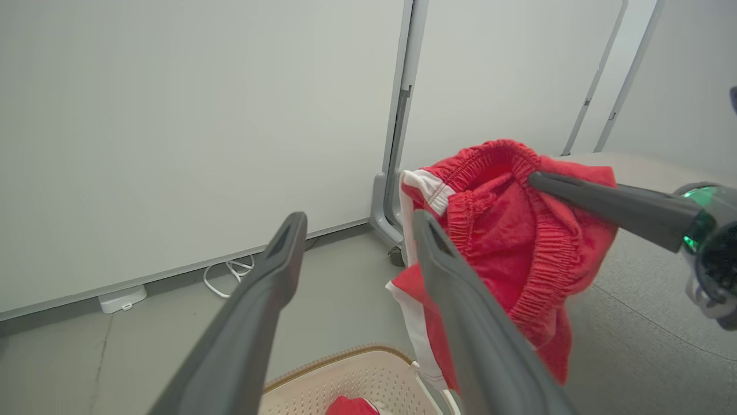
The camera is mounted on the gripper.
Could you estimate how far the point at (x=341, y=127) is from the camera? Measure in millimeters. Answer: Approximately 746 millimeters.
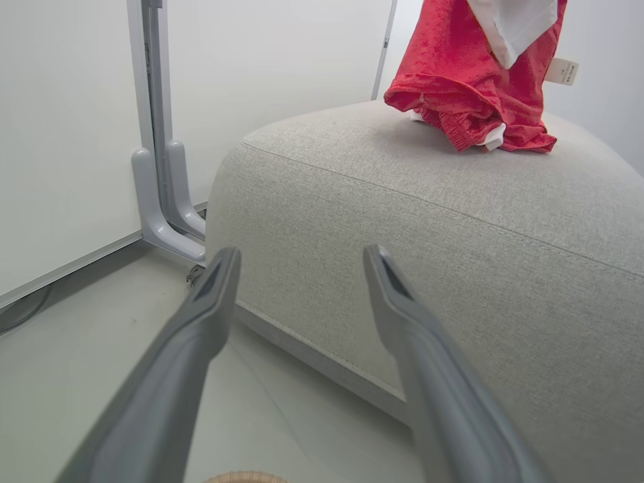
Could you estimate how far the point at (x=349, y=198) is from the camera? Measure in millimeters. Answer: Approximately 328 millimeters.
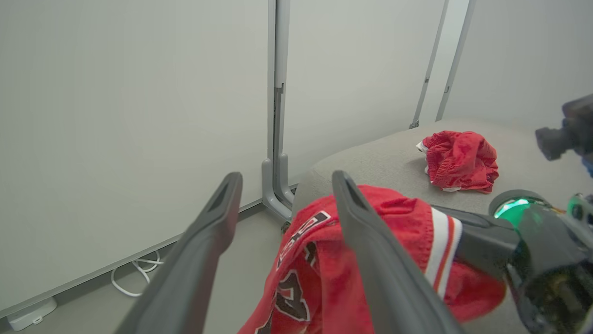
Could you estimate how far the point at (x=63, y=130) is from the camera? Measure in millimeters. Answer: Approximately 459 millimeters.
